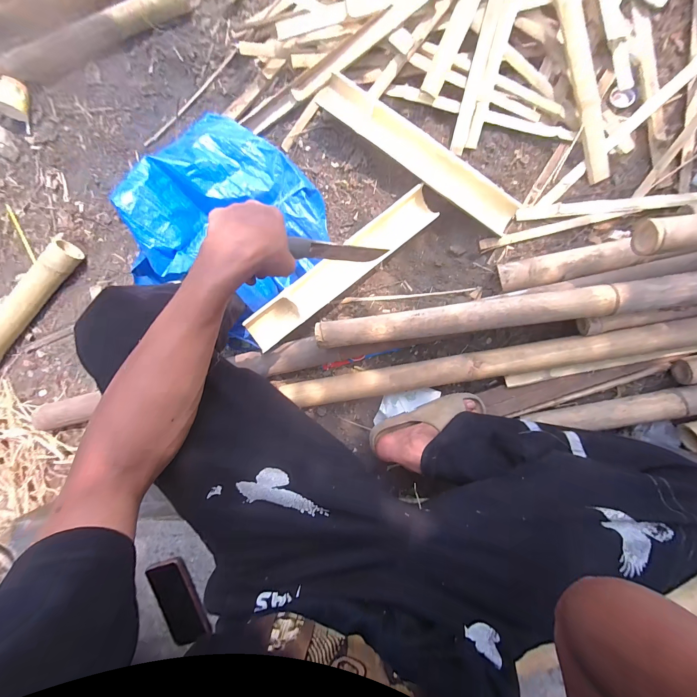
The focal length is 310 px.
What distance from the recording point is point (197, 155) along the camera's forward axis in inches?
25.94

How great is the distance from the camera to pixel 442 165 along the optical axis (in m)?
0.703

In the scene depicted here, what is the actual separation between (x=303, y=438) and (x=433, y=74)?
2.631 feet

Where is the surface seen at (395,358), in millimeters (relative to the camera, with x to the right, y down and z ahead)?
(119, 25, 776)

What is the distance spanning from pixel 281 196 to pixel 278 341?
33.5 centimetres

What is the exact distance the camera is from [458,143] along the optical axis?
71.2cm

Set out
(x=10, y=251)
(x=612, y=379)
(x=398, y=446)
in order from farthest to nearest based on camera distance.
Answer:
1. (x=10, y=251)
2. (x=612, y=379)
3. (x=398, y=446)

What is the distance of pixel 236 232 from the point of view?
0.283 m

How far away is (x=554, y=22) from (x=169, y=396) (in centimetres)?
100.1

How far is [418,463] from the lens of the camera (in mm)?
575

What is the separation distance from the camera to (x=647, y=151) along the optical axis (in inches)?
26.86

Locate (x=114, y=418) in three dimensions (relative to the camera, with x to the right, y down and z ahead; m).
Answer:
(-0.206, 0.062, 0.271)

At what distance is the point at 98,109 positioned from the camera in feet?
2.695

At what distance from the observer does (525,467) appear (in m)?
0.463

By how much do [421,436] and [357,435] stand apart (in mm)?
222

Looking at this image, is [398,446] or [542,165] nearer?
[398,446]

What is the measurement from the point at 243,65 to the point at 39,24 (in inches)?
21.22

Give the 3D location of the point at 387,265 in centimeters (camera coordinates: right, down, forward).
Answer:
(9.8, -20.5, 76.6)

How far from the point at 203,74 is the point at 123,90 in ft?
0.739

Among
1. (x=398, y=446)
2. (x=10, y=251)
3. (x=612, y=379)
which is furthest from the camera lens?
(x=10, y=251)

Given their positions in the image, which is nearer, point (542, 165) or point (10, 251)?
point (542, 165)

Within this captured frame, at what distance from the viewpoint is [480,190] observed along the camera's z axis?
0.712m

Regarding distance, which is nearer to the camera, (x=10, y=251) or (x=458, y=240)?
(x=458, y=240)
